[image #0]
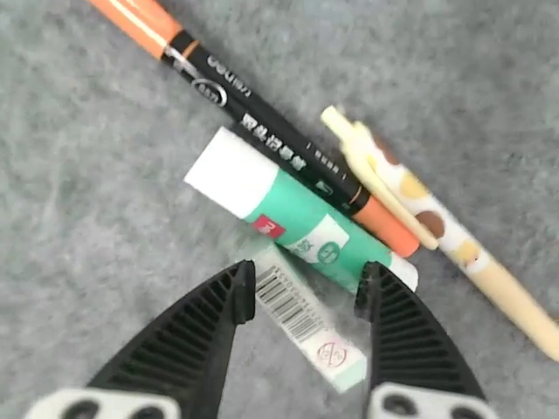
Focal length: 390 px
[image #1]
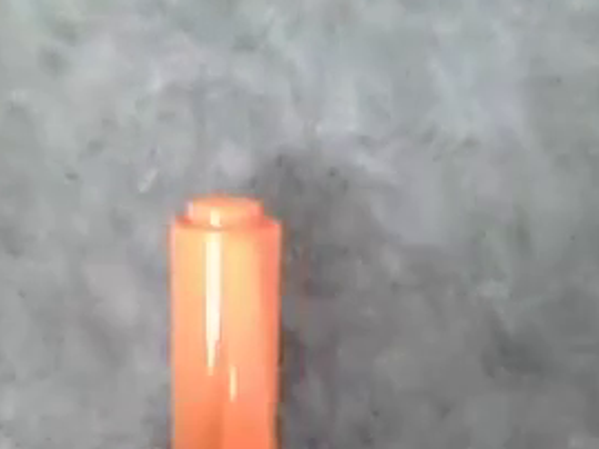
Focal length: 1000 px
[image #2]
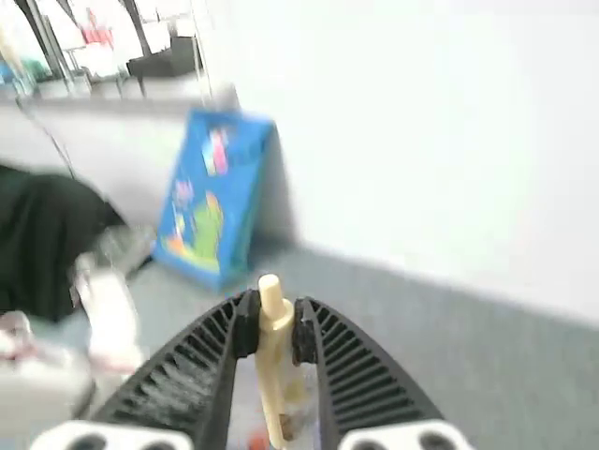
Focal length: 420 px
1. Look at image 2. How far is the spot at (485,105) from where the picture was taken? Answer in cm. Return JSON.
{"answer_cm": 46.0}
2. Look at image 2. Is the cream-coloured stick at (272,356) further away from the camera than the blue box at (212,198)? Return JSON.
{"answer": false}
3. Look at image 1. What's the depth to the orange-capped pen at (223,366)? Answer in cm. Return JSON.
{"answer_cm": 10.6}
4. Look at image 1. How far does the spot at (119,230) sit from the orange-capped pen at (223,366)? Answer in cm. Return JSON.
{"answer_cm": 2.7}
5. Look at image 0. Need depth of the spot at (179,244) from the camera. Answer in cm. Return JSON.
{"answer_cm": 13.5}
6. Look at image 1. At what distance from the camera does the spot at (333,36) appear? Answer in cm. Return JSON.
{"answer_cm": 12.2}
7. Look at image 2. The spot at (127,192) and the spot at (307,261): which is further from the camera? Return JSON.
{"answer": "spot at (127,192)"}
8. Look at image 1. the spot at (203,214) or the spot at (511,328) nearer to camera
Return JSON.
{"answer": "spot at (203,214)"}
